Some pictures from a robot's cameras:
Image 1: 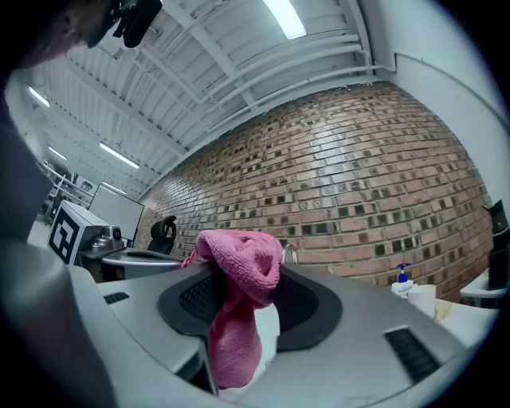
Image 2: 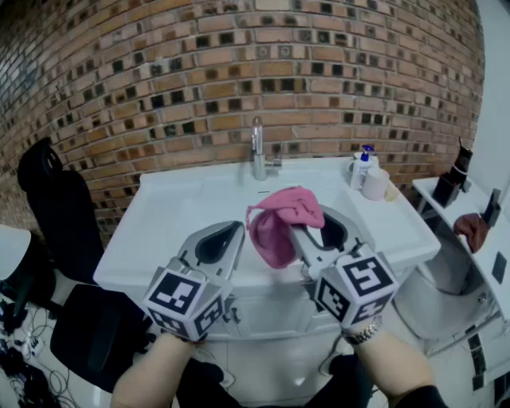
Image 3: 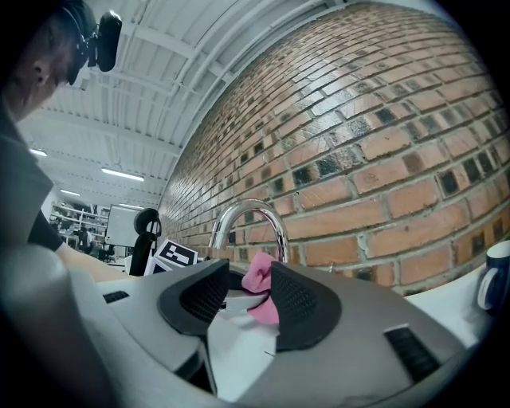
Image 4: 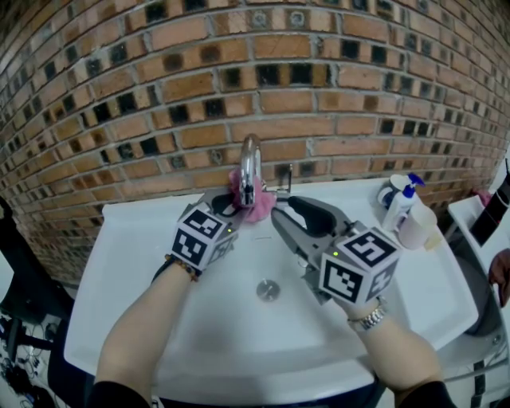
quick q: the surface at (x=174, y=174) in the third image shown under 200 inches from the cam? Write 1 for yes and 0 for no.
1

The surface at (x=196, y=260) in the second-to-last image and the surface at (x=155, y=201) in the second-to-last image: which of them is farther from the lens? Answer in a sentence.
In terms of distance to the camera, between the surface at (x=196, y=260) in the second-to-last image and the surface at (x=155, y=201) in the second-to-last image the larger belongs to the surface at (x=155, y=201) in the second-to-last image.

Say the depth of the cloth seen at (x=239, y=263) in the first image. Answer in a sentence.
The estimated depth of the cloth seen at (x=239, y=263) in the first image from the camera is 2.9 inches.

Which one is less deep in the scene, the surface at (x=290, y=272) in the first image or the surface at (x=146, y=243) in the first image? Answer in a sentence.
Of the surface at (x=290, y=272) in the first image and the surface at (x=146, y=243) in the first image, the one in front from the camera's view is the surface at (x=290, y=272) in the first image.

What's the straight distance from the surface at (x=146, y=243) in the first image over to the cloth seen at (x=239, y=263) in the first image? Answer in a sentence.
The surface at (x=146, y=243) in the first image and the cloth seen at (x=239, y=263) in the first image sit about 91.8 inches from each other.

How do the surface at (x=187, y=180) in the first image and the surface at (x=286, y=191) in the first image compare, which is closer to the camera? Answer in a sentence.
Measured from the camera, the closer of the surface at (x=187, y=180) in the first image and the surface at (x=286, y=191) in the first image is the surface at (x=286, y=191) in the first image.

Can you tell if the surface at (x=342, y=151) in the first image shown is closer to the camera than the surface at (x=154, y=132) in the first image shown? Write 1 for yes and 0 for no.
1

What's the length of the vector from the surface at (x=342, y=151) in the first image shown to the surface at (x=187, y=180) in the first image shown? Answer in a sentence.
The vector from the surface at (x=342, y=151) in the first image shown to the surface at (x=187, y=180) in the first image shown has a length of 64.3 inches.

